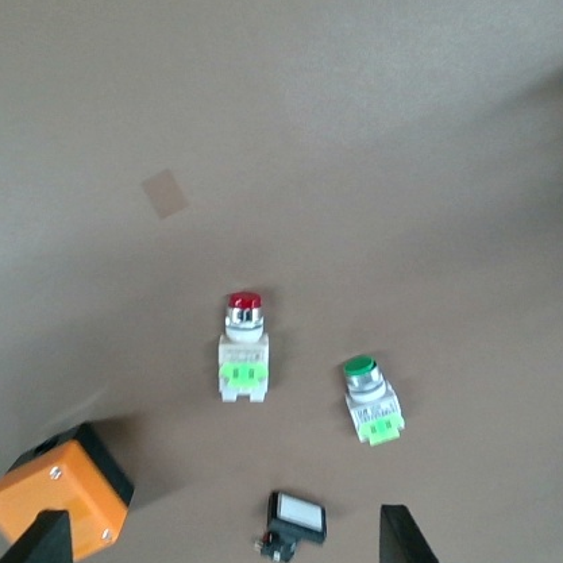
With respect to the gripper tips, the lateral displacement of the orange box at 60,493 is 135 mm to the left.
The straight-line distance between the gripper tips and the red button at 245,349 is 222 mm.
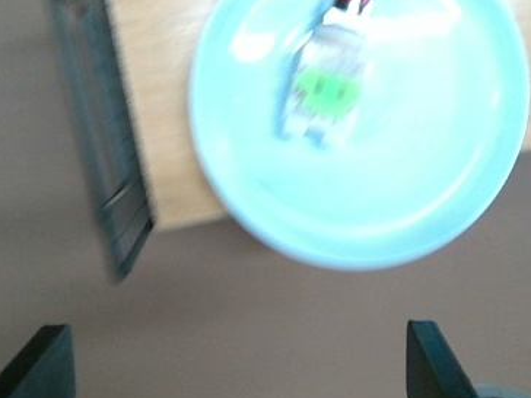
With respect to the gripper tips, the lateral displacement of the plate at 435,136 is 98 mm to the right.
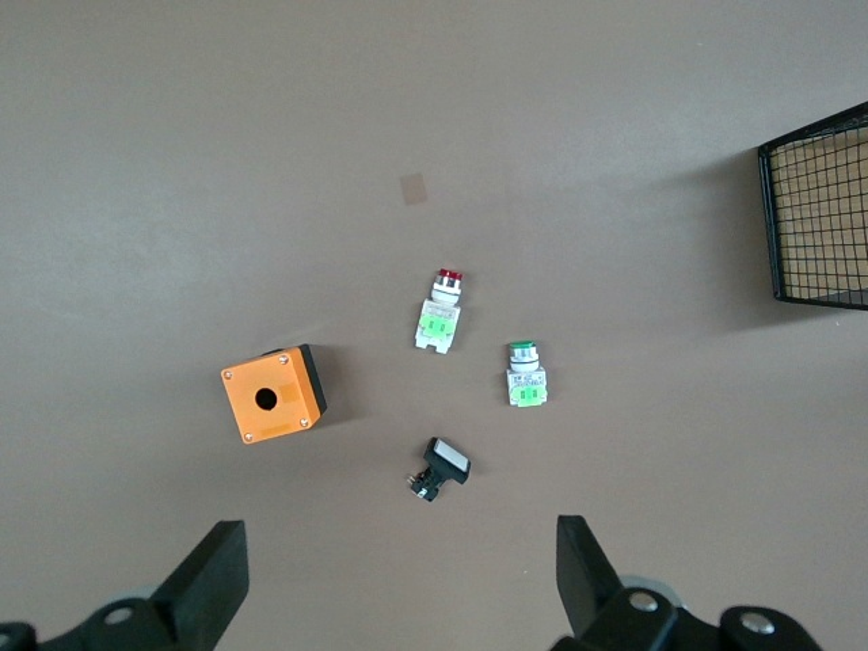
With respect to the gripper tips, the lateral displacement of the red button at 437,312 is 9 mm to the right.
